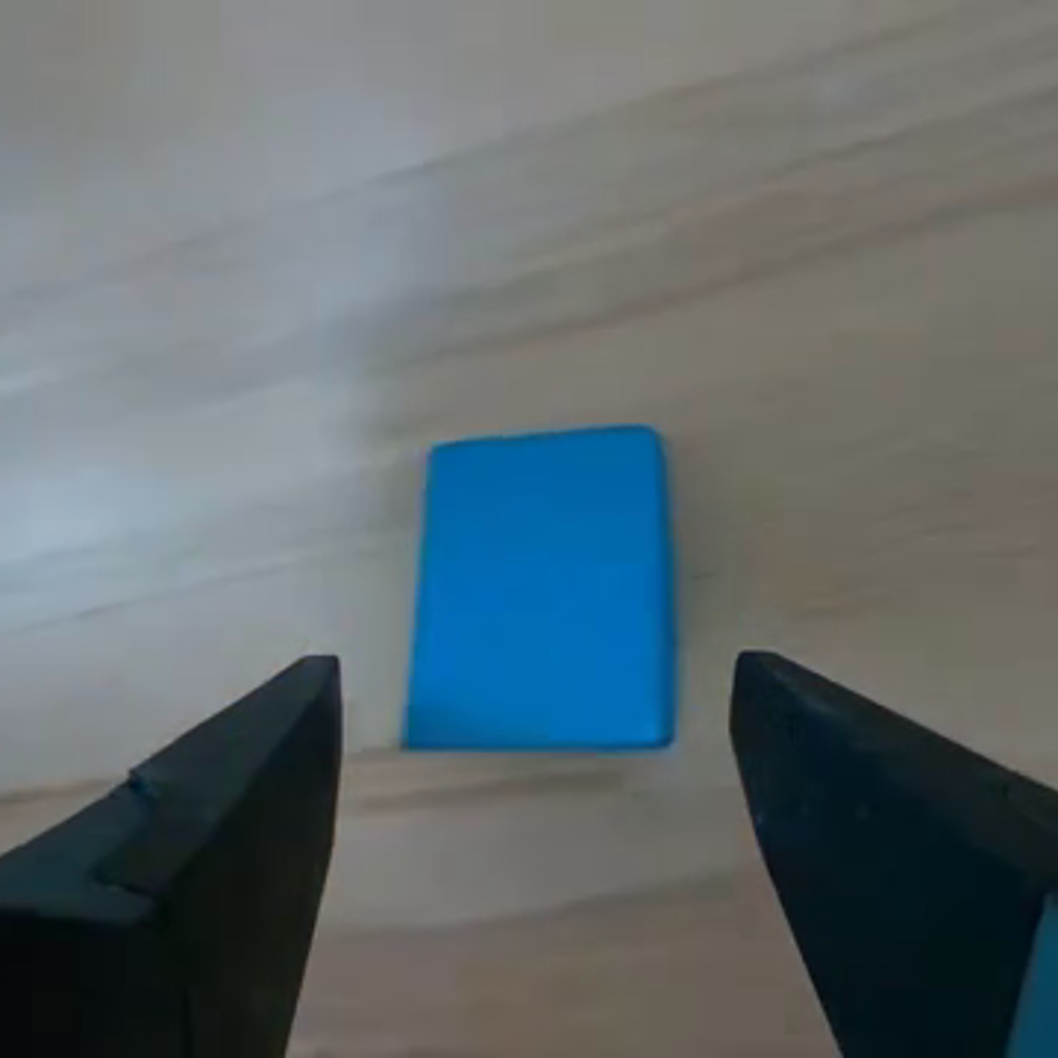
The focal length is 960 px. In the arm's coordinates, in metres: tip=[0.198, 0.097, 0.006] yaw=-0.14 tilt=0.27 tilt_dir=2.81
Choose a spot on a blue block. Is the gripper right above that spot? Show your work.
Blue block: at (542, 589)
Spot straight below the gripper: (550, 703)
Offset right in the image ≈ -0.003 m
Offset up in the image ≈ 0.012 m
Image right, in the arm's axes = (cos(yaw), sin(yaw)) = (cos(-0.14), sin(-0.14)) = (0.990, -0.140)
Image up, in the arm's axes = (-sin(yaw), cos(yaw)) = (0.140, 0.990)
Move = offset right × image right + offset up × image up = -0.003 × (0.990, -0.140) + 0.012 × (0.140, 0.990) = (-0.001, 0.012) m
New position = tip + move = (0.198, 0.097) + (-0.001, 0.012) = (0.197, 0.109) m
Length of the move = √((-0.001)² + 0.012²) = 0.012 m
Lined up (within 0.02 m)? 0.012 < 0.02, so yes
